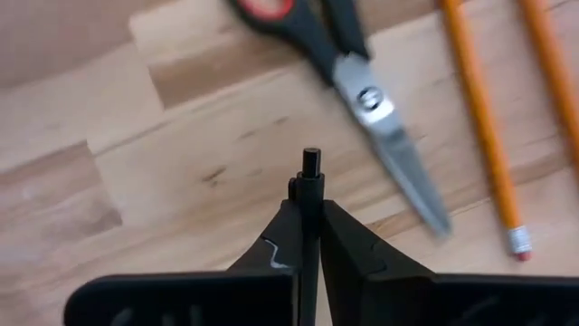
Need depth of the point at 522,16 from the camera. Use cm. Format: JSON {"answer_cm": 13.9}
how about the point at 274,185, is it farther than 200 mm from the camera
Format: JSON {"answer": false}
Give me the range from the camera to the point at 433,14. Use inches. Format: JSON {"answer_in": 5.4}
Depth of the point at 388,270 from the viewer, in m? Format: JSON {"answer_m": 0.059}
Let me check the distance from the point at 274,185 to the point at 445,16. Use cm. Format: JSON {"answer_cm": 11.3}
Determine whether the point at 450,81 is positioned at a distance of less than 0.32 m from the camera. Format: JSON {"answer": true}
